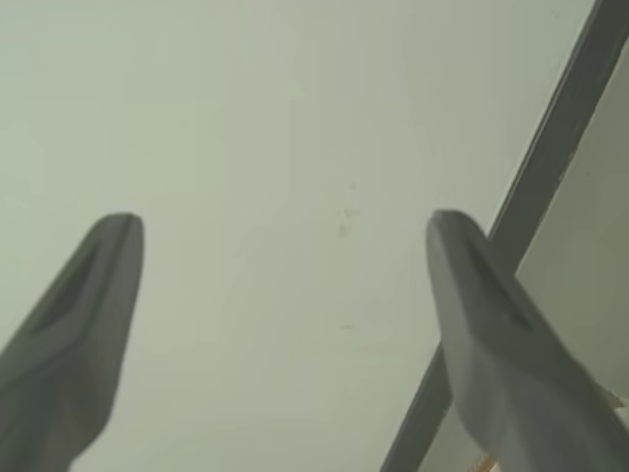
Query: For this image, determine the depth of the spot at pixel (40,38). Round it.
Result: 0.54 metres
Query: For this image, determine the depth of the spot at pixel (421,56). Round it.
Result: 0.62 metres
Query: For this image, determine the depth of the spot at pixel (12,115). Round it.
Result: 0.57 metres
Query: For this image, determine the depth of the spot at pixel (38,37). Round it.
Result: 0.54 metres
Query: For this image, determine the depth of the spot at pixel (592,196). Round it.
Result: 0.68 metres
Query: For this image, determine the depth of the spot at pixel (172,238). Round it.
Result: 0.67 metres
